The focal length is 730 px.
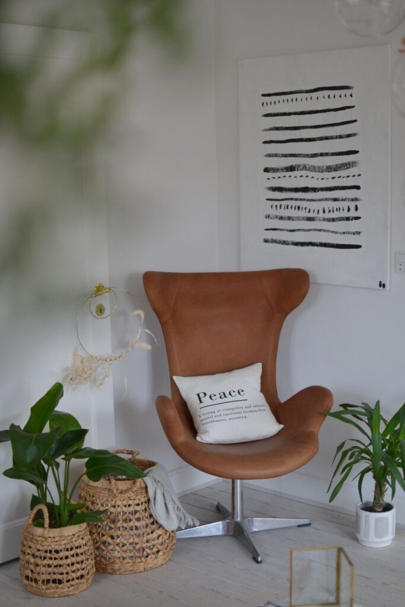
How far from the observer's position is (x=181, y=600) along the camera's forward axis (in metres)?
2.54

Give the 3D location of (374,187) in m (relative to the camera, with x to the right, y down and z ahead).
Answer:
(0.71, -0.48, 3.02)

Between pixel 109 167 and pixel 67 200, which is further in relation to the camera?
pixel 109 167

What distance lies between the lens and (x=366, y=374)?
3.15 meters

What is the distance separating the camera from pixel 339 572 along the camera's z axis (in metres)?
1.68

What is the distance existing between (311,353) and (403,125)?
1.07 m

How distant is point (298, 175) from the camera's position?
3258 millimetres

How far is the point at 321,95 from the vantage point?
3121 millimetres

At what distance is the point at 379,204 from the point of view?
3.02 m

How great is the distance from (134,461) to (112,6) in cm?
280

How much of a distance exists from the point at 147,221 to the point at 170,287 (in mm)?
2808

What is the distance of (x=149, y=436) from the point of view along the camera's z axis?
3.37 m

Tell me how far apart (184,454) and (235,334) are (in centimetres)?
65

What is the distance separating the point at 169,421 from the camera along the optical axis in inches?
112

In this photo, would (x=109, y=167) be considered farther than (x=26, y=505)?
No

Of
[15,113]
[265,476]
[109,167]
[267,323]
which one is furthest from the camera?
[267,323]

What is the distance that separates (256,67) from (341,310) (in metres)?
1.17

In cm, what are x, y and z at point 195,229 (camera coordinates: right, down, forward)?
(-3, -35, 347)

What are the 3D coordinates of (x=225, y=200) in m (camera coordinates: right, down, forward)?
(0.11, -0.50, 3.56)

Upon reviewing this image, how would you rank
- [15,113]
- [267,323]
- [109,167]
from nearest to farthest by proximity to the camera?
[15,113], [109,167], [267,323]

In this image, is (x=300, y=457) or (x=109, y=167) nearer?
(x=109, y=167)

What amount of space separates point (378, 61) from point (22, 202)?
2.89 metres

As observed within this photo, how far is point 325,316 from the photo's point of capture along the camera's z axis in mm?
3250
